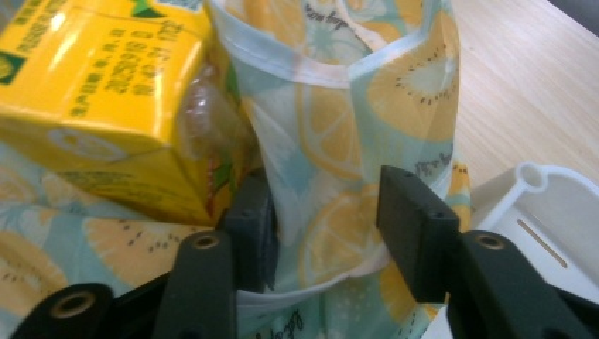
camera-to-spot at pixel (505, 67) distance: 9.3 in
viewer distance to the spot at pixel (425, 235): 2.7 in
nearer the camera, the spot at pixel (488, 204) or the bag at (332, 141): The bag at (332, 141)
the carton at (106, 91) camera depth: 2.5 in
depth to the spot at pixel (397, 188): 3.3 in
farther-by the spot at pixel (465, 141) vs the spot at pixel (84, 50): 5.3 in
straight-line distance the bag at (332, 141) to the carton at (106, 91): 2.3 in
